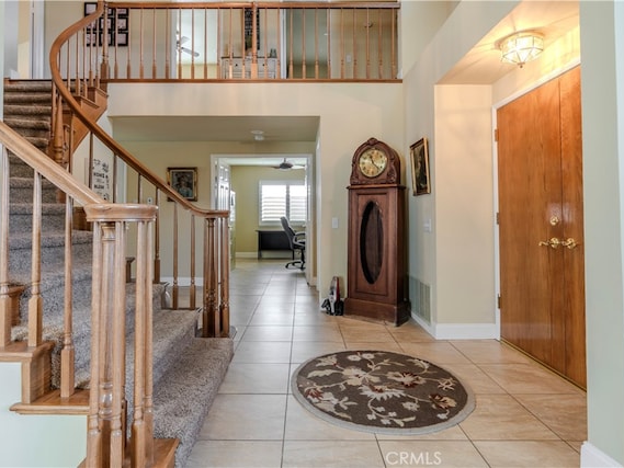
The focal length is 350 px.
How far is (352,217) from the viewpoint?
377cm

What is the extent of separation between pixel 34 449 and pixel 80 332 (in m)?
0.44

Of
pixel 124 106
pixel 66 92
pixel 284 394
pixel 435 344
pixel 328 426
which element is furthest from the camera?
pixel 124 106

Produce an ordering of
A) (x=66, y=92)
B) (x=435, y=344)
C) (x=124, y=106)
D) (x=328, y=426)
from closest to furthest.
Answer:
(x=328, y=426) < (x=66, y=92) < (x=435, y=344) < (x=124, y=106)

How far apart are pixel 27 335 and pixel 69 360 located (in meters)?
0.26

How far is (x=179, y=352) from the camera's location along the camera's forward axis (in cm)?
204

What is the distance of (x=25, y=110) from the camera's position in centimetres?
287

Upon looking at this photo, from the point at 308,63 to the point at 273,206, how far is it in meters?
3.90

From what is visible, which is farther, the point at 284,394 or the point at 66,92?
the point at 66,92

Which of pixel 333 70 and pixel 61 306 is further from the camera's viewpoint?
pixel 333 70

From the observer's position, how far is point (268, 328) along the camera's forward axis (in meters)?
3.31

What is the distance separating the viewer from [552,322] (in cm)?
241

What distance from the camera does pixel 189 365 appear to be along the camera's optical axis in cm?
202

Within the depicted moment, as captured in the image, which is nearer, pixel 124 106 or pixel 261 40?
pixel 124 106

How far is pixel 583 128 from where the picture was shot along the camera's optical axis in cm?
145

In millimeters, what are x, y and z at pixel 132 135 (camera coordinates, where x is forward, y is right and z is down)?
(4781, -2516, -1379)

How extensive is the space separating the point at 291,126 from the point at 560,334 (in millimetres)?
3557

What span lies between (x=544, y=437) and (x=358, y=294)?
2.17 metres

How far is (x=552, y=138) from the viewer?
2.38 m

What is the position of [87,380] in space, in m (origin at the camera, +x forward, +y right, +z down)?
(1.36, -0.90, 0.59)

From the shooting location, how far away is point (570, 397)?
205 centimetres

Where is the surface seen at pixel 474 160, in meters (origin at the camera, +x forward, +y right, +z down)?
(3.07, 1.39, -0.63)

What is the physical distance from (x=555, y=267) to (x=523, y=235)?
1.28 ft
